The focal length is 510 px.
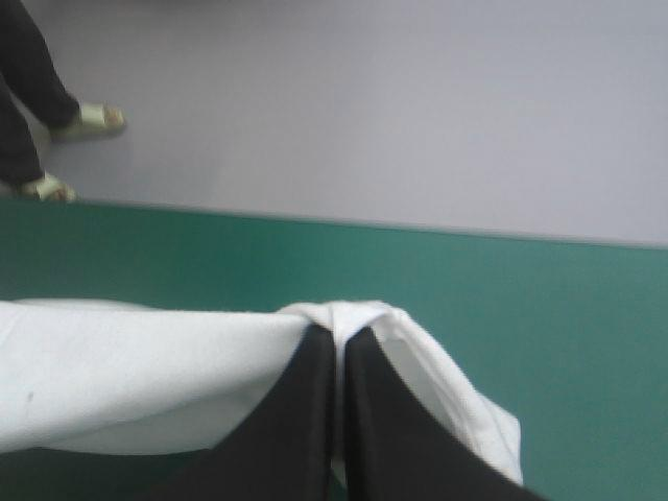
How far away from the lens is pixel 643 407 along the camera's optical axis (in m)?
0.427

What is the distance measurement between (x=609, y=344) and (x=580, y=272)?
75mm

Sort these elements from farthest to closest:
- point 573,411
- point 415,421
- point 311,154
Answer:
point 311,154
point 573,411
point 415,421

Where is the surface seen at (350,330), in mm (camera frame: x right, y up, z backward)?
(4, -23, -114)

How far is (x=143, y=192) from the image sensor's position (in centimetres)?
156.8

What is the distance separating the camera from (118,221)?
1.919 ft

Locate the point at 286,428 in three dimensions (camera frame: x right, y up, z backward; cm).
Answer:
(-0.7, -3.0, -7.7)

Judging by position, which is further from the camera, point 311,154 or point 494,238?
point 311,154

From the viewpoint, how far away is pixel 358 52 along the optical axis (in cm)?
178.0

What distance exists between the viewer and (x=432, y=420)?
80mm

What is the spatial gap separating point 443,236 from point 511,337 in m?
0.125

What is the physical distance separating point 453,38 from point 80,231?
150.4 centimetres

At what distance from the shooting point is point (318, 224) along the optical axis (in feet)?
1.850

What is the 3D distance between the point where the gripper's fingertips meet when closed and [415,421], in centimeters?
4.5

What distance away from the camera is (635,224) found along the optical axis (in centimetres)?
125.0

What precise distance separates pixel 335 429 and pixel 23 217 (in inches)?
23.85

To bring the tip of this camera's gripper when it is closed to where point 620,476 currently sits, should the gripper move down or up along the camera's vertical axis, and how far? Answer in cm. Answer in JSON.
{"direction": "down", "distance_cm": 15.9}

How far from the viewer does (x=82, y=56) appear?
6.596ft

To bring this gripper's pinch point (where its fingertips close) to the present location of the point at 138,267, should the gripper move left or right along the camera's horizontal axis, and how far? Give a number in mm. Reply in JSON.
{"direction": "left", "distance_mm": 206}

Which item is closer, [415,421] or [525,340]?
[415,421]

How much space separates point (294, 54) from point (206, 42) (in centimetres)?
38.2

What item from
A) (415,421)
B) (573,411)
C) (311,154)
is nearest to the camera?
(415,421)

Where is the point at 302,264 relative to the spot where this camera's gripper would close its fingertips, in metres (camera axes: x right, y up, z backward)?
(-0.033, -0.008, -0.411)

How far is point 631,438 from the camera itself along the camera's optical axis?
413mm

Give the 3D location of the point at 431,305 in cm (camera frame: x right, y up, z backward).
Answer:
(9.5, -7.6, -49.7)

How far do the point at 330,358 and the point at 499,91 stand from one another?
1612 mm
